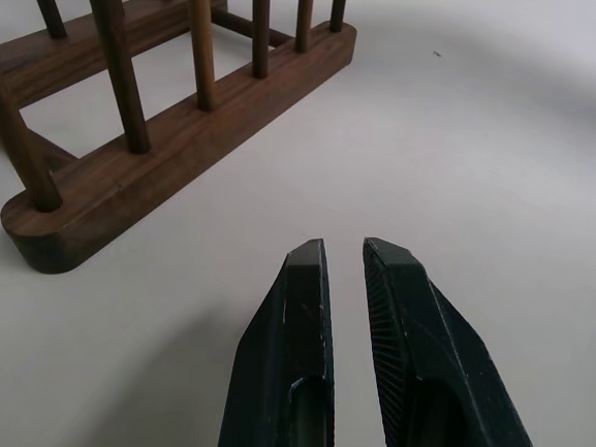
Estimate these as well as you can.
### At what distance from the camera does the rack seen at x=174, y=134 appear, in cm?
Approximately 16.6 cm.

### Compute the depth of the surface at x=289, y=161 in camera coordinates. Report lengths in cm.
Maybe 19.3 cm.

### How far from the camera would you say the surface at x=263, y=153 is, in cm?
Looks like 19.6 cm.

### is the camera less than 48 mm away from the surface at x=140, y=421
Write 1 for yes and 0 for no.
0

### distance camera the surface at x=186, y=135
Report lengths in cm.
Approximately 16.6 cm.

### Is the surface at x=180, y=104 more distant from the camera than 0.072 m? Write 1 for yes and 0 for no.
1

